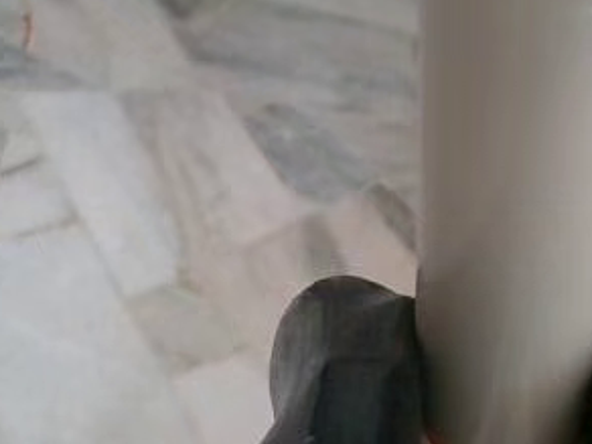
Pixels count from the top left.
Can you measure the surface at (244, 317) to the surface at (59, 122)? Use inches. Approx. 14.9 in
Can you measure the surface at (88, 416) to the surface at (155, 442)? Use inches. Approx. 3.0 in
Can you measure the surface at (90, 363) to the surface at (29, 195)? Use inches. Approx. 9.9 in
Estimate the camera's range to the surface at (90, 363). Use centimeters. Approx. 97.0 cm
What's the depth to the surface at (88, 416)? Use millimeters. Approx. 928 mm
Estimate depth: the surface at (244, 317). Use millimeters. Approx. 1081 mm
